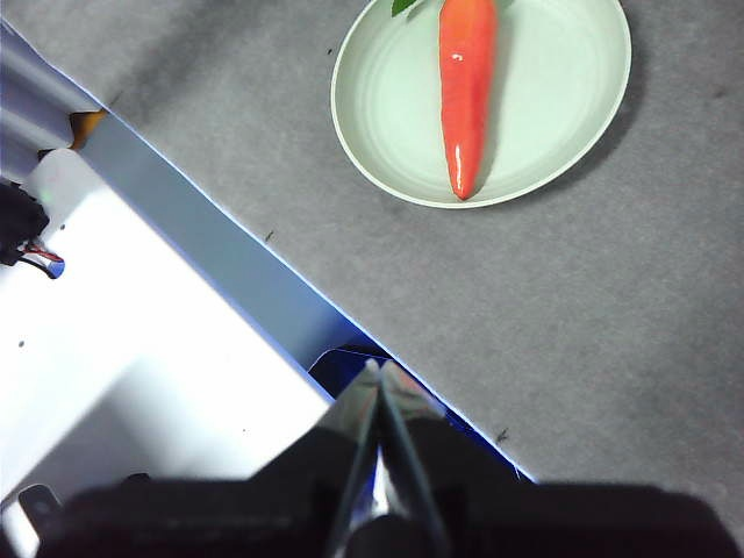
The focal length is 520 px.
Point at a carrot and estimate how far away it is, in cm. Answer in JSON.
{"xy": [465, 87], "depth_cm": 34.0}
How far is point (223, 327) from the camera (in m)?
0.387
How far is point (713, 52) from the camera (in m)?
0.333
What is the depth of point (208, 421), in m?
0.374
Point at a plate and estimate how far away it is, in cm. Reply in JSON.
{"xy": [546, 105], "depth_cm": 35.3}
